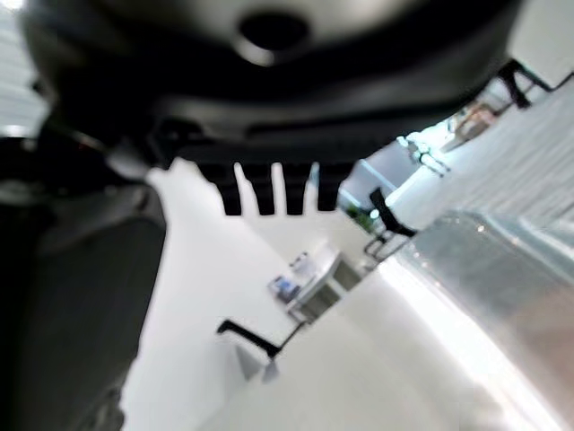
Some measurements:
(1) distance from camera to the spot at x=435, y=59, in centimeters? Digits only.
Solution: 4.7
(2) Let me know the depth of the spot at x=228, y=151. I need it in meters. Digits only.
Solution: 0.072
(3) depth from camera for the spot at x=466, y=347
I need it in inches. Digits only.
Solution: 7.5
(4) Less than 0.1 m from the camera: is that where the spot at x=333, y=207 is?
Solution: No
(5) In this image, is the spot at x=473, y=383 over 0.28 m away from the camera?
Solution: No
